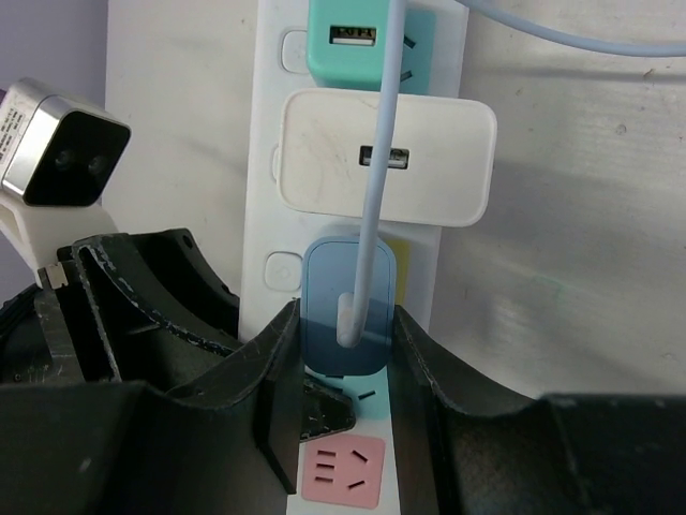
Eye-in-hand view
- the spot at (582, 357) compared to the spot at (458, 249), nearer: spot at (582, 357)
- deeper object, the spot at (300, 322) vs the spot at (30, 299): spot at (30, 299)
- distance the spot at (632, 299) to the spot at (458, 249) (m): 0.07
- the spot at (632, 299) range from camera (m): 0.15
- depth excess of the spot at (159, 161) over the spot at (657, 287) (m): 0.26
